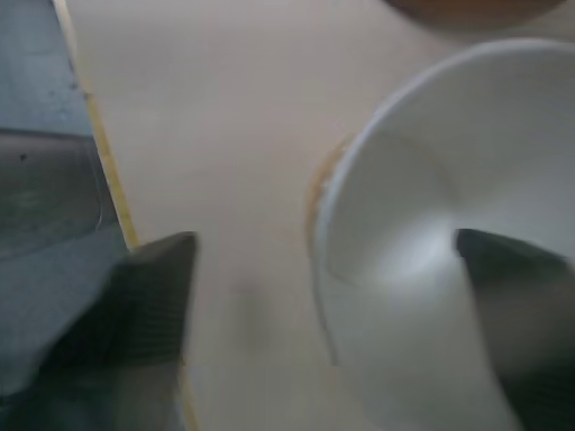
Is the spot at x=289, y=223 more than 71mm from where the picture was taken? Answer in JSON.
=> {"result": true}
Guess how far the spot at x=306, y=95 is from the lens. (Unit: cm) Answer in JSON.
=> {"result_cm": 15.7}
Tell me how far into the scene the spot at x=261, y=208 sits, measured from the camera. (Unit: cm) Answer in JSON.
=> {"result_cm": 15.9}
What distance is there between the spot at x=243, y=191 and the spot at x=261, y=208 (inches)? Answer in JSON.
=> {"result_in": 0.3}
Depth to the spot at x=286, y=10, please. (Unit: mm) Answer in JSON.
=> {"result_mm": 152}
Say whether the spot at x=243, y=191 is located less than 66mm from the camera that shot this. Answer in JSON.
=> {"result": false}
